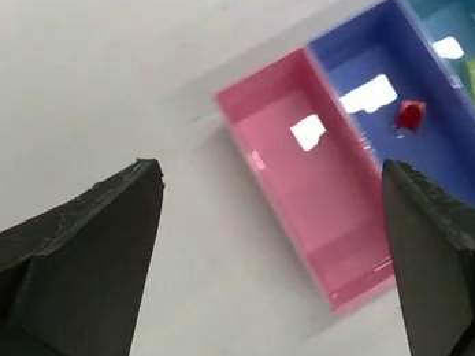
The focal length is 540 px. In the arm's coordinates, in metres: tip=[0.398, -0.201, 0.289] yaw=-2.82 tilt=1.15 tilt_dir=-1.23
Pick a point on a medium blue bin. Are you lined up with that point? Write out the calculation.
Medium blue bin: at (377, 60)
Spot straight below the gripper: (301, 224)
Offset right in the image ≈ 0.065 m
Offset up in the image ≈ 0.129 m
Image right, in the arm's axes = (cos(yaw), sin(yaw)) = (cos(-2.82), sin(-2.82)) = (-0.949, -0.316)
Image up, in the arm's axes = (-sin(yaw), cos(yaw)) = (0.316, -0.949)
Move = offset right × image right + offset up × image up = 0.065 × (-0.949, -0.316) + 0.129 × (0.316, -0.949) = (-0.021, -0.143) m
Goal = tip + move = (0.398, -0.201) + (-0.021, -0.143) = (0.377, -0.344) m
Distance to move = √((-0.021)² + (-0.143)²) = 0.145 m
Lined up (within 0.02 m)? 0.145 ≥ 0.02, so no
